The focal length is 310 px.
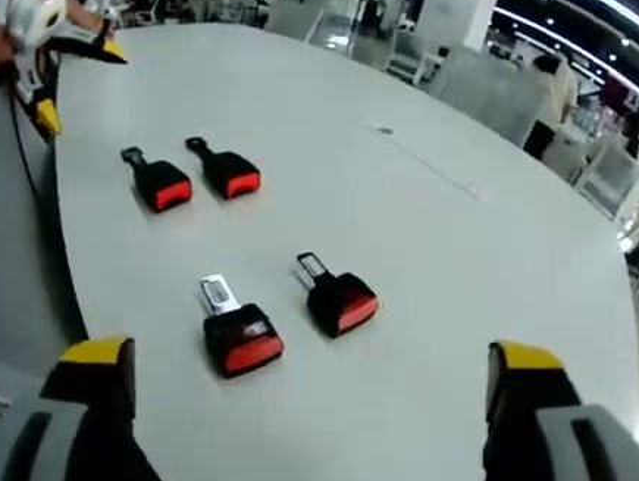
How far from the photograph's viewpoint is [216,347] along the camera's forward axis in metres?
0.203

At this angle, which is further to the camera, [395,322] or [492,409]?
[395,322]

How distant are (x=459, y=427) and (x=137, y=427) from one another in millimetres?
248

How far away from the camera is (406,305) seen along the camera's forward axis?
0.984 ft

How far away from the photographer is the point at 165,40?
0.980m

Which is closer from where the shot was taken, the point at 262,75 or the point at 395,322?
the point at 395,322

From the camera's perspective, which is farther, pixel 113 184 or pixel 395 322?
pixel 113 184

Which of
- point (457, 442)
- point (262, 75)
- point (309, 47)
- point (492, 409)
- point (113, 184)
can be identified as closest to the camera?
point (492, 409)

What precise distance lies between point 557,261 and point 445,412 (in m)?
0.398

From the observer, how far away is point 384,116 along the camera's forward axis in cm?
71.0

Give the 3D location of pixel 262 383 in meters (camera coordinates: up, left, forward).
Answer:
(-0.107, 0.040, 0.211)

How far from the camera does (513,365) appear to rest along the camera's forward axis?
0.087 meters

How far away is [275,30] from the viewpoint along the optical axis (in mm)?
1564

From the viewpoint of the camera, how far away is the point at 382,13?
4.346 meters

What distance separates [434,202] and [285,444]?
39.8 centimetres

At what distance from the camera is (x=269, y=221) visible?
0.340 m

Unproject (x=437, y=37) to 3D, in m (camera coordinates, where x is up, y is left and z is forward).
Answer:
(3.229, -2.003, 4.017)

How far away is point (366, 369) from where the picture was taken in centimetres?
23.9

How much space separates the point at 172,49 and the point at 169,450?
1.170 m

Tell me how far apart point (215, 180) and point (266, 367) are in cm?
22.4

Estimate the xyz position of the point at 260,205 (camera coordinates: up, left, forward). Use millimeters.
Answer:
(41, 68, 356)

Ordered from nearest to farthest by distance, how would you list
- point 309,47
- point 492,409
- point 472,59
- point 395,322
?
point 492,409 → point 395,322 → point 472,59 → point 309,47

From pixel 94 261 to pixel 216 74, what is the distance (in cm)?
65.2
